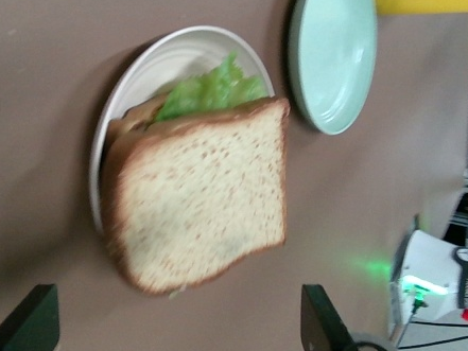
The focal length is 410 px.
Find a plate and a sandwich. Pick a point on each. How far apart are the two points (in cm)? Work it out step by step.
Plate: pixel (114, 112), depth ≈ 26.5 cm
Sandwich: pixel (197, 202), depth ≈ 27.1 cm
Gap across the image ≈ 7.9 cm
Depth gap = 27.1 - 26.5 = 0.6 cm
Distance = √(gap across the image² + depth gap²) = √(7.9² + 0.6²) = 7.9 cm
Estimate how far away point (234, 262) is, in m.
0.295
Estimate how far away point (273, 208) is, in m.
0.312
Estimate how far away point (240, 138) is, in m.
0.284
